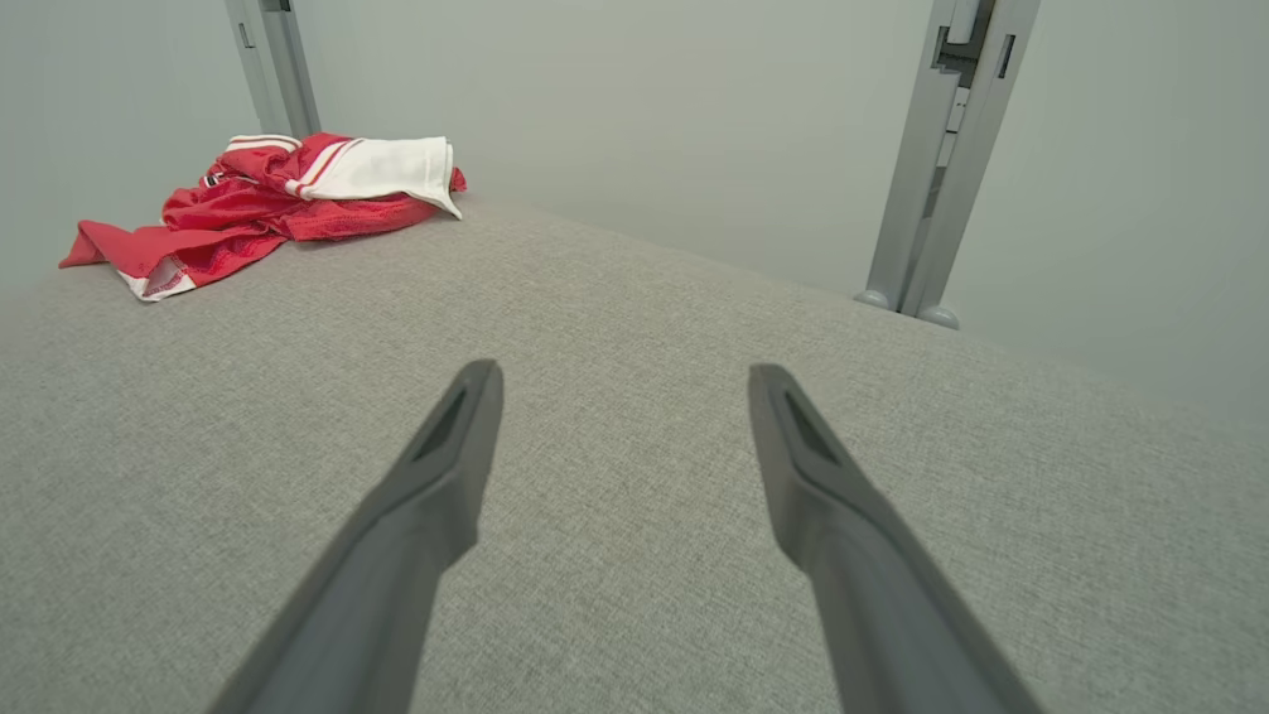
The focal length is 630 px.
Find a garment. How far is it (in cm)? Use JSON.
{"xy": [331, 187], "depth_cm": 46.6}
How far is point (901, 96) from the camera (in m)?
0.579
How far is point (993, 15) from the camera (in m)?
0.520
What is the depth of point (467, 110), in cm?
90.1
